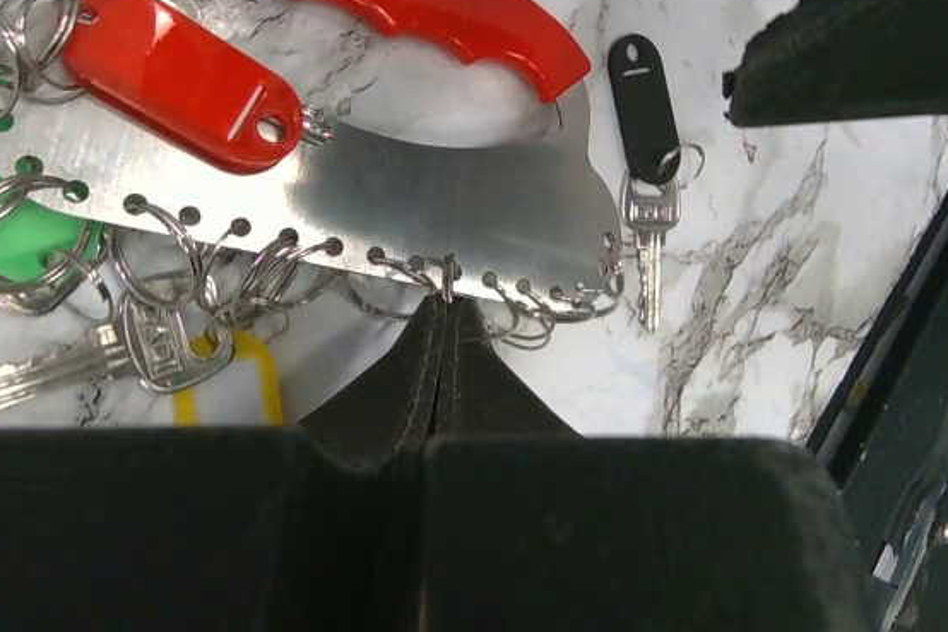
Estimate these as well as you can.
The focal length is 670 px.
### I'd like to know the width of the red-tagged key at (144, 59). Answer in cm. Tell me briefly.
About 2.2 centimeters, judging by the image.

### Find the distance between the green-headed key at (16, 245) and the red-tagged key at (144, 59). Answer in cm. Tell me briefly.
Around 4.3 centimeters.

